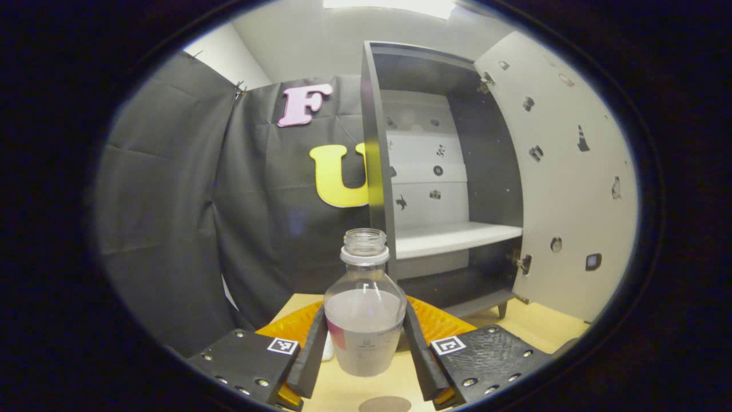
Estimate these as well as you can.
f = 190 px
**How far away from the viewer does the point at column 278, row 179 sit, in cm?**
75.3 cm

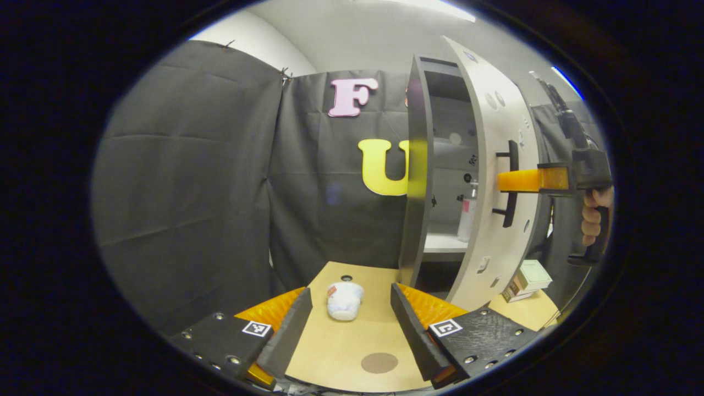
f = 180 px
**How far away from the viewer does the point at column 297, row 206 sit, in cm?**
86.9 cm

